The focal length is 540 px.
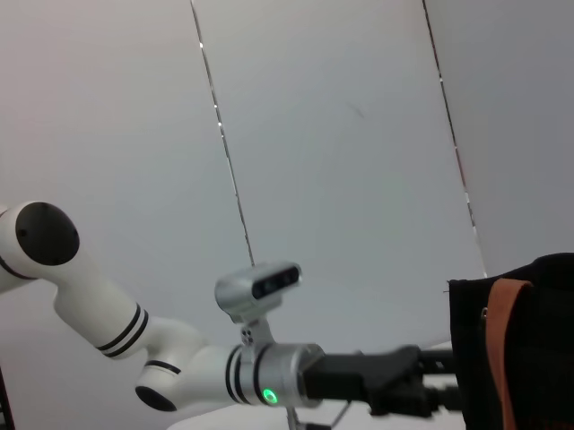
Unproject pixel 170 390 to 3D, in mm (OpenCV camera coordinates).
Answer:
(-128, 183, 573)

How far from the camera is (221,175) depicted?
34.83 inches

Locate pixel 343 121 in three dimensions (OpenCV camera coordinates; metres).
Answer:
(0.087, -0.163, 0.931)

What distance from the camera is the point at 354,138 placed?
935mm

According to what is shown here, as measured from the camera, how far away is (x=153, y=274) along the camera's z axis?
0.860 metres

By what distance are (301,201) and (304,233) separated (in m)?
0.055

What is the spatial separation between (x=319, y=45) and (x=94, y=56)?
36.2cm

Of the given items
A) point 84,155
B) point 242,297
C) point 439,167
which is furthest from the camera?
point 439,167

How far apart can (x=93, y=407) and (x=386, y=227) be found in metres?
0.555

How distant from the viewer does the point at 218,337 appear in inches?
34.70

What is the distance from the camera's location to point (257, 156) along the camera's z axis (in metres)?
0.898

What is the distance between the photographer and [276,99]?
90.6cm

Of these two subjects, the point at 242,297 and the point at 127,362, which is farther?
the point at 127,362

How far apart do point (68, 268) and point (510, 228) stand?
68.1cm

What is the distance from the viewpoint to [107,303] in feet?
1.820

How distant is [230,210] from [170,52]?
26.9cm

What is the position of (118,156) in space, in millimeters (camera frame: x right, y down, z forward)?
(-271, -93, 850)

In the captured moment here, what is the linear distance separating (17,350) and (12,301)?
0.075 meters

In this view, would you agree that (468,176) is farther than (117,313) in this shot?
Yes

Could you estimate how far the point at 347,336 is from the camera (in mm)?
927

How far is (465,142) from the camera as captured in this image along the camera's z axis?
95.6 centimetres

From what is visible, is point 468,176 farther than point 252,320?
Yes

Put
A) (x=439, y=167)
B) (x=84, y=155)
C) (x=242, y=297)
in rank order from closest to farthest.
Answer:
1. (x=242, y=297)
2. (x=84, y=155)
3. (x=439, y=167)
